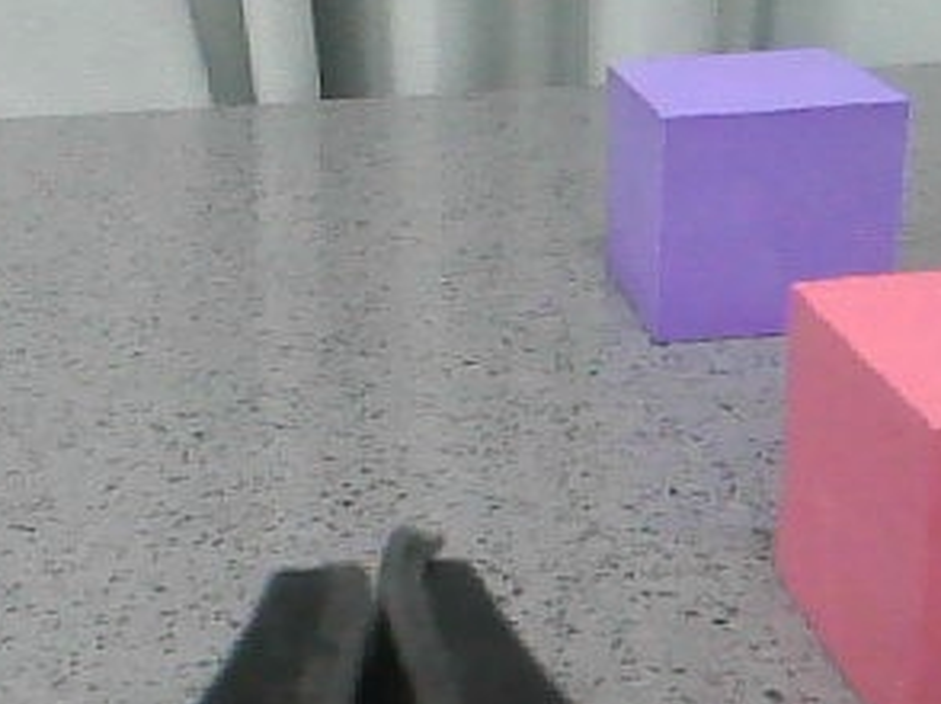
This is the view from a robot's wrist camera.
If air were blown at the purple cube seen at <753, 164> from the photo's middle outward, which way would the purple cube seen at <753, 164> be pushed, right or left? right
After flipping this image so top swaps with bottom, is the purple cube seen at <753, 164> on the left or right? right
